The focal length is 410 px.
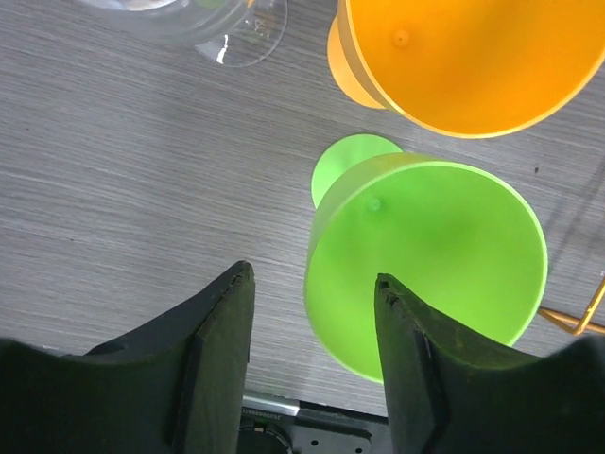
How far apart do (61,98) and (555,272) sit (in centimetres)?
38.3

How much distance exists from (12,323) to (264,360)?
200mm

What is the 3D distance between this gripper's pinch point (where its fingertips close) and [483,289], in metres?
0.071

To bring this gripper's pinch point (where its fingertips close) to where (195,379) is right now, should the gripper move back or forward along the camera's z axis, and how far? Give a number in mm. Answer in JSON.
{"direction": "back", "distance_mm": 71}

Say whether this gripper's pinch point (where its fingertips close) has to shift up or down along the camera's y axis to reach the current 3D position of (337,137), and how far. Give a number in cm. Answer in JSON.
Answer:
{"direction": "up", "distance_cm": 8.1}

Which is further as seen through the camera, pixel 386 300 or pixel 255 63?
pixel 255 63

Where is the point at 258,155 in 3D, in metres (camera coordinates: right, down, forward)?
(-0.030, -0.050, 0.289)

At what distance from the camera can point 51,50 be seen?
0.887ft

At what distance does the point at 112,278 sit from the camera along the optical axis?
0.319 metres

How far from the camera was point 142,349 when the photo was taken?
2.91 inches

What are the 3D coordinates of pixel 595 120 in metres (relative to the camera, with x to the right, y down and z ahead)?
(0.208, -0.076, 0.277)

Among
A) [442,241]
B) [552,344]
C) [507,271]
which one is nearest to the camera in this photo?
[507,271]

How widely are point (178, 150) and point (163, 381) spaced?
0.811ft

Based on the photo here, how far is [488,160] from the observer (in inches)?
11.30

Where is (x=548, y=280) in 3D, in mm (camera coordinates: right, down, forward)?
(197, 43, 314)

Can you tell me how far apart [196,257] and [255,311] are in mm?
63

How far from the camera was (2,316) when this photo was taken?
1.080ft

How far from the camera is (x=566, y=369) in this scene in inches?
1.51

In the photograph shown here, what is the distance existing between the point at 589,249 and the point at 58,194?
0.401 meters

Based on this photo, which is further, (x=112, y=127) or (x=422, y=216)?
(x=112, y=127)

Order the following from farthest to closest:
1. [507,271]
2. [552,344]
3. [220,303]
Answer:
[552,344]
[507,271]
[220,303]

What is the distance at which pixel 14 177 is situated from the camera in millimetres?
296

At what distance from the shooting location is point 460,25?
0.607 ft

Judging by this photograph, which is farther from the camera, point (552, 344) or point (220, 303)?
point (552, 344)

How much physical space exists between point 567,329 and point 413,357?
0.306m

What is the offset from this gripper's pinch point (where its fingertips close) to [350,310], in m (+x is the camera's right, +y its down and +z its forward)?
(0.016, 0.016, 0.020)

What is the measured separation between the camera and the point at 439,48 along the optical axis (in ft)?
0.640
